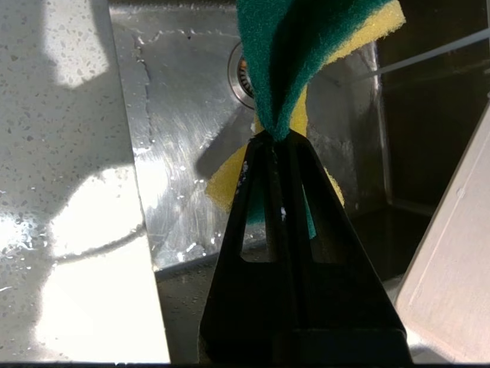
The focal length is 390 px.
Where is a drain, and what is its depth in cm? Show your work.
Position in the image: (240, 83)
Edges: (232, 51), (245, 105)
Size in pixels = √((245 - 232)² + (105 - 51)²) = 56 px
Physical size ≈ 8.6 cm
Depth = focal length × physical size / size in pixels = 390 × 8.6 / 56 = 59.9 cm
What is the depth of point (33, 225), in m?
0.286
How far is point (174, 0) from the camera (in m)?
0.542
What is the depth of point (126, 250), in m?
0.317
